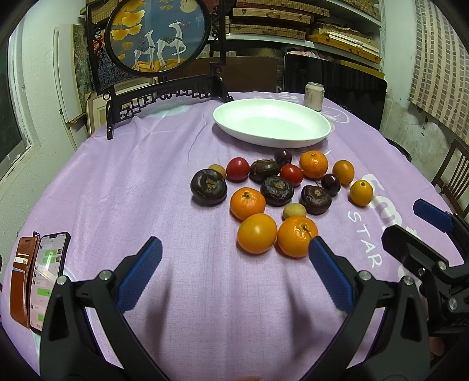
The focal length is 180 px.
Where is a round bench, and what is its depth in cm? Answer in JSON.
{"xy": [123, 187], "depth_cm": 23.7}
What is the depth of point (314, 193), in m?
0.207
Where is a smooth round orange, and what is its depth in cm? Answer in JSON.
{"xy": [257, 232], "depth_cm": 15.4}
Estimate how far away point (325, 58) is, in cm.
103.3
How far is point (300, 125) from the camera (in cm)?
39.1
